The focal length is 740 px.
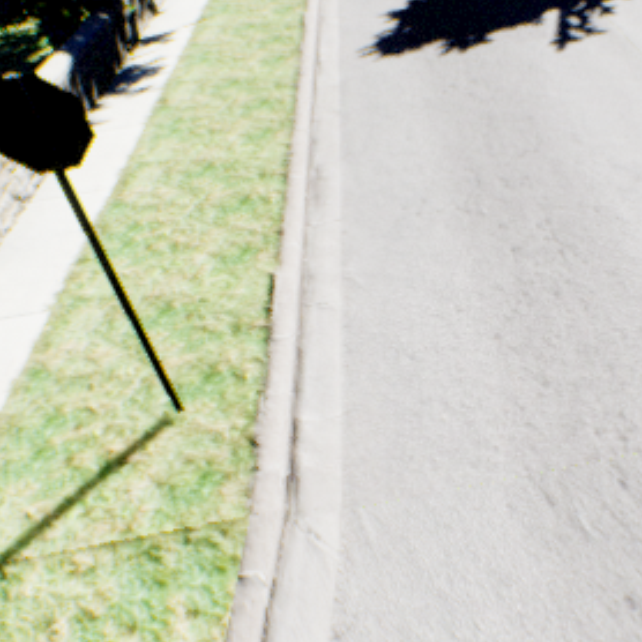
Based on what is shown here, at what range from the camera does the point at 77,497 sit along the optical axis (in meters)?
5.01

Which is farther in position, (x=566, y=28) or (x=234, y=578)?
(x=566, y=28)

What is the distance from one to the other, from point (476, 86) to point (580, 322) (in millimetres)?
5013

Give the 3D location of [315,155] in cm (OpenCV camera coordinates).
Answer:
(1, -188, 862)

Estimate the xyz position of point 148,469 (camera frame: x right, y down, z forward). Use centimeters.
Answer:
(-103, 95, 504)

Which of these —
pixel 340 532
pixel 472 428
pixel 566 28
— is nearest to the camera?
pixel 340 532

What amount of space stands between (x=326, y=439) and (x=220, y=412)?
789 millimetres

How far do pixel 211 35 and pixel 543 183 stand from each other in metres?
7.79

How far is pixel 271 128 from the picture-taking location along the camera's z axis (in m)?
9.21

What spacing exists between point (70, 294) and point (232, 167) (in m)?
2.39

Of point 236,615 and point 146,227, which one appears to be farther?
point 146,227

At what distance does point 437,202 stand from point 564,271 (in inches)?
69.8

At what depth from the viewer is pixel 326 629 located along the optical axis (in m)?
3.89

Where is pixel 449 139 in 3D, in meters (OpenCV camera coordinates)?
(1.48, -2.04, 8.22)

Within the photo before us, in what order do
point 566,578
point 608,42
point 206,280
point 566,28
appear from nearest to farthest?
point 566,578 → point 206,280 → point 608,42 → point 566,28

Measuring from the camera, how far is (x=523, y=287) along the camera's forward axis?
577 centimetres

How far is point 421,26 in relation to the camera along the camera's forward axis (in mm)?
11663

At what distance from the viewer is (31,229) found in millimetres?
8296

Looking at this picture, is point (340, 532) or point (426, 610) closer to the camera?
point (426, 610)

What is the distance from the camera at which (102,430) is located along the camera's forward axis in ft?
17.9

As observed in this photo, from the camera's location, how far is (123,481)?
5016mm

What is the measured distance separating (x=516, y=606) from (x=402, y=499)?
991 millimetres

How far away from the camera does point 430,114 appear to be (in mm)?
8882
